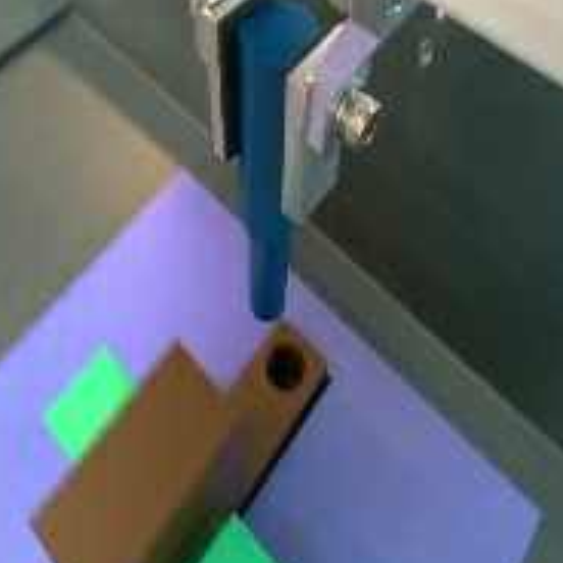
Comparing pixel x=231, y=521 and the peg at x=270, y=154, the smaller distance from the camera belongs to the peg at x=270, y=154.
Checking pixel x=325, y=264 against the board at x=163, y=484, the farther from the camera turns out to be pixel x=325, y=264.
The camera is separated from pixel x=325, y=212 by 13in.
